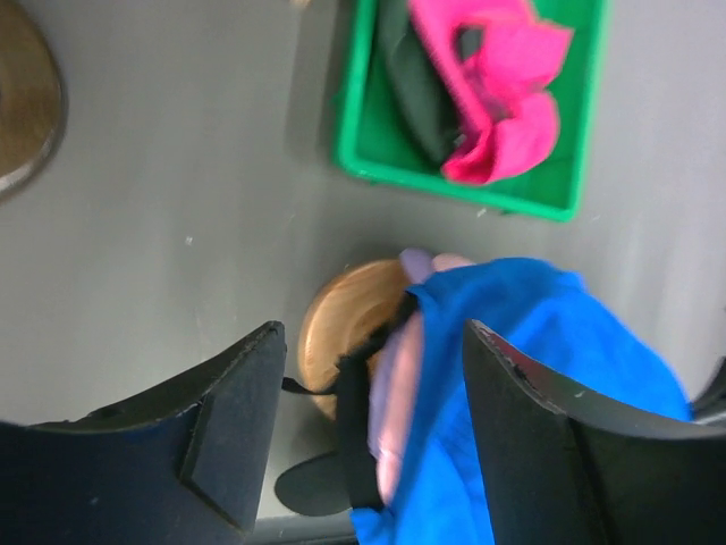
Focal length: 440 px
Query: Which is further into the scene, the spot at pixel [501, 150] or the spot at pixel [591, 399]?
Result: the spot at pixel [501, 150]
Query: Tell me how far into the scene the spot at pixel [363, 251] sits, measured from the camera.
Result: ~39.7 centimeters
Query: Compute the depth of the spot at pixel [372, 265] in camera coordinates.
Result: ~38.0 centimeters
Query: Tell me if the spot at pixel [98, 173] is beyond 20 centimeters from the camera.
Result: yep
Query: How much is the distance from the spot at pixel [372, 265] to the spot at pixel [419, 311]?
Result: ~16.6 centimeters
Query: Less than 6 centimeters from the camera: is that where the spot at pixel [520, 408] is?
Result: nope
